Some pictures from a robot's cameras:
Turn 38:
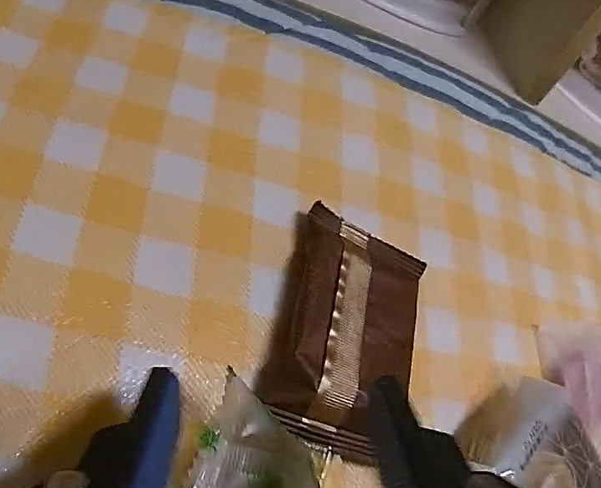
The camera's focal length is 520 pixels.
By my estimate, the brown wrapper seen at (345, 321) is 179 mm from the camera.
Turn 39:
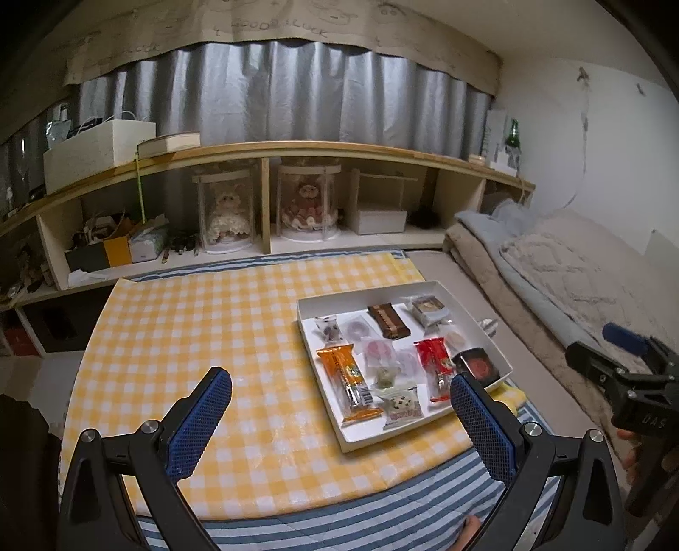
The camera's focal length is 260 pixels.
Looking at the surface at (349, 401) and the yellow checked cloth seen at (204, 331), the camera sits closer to the surface at (349, 401).
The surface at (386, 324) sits 520 mm from the camera.
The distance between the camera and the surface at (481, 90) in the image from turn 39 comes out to 837 mm.
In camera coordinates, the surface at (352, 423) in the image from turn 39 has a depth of 355 mm.
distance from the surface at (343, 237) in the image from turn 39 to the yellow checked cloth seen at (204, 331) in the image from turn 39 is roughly 494 mm
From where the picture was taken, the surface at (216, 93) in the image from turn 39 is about 606 mm away.
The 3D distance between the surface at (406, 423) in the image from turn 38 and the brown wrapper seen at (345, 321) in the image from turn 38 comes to 79 mm.
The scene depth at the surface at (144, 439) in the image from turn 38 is 92 mm.
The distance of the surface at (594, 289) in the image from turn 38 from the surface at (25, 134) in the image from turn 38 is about 303 mm.
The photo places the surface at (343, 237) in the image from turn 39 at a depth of 797 mm.
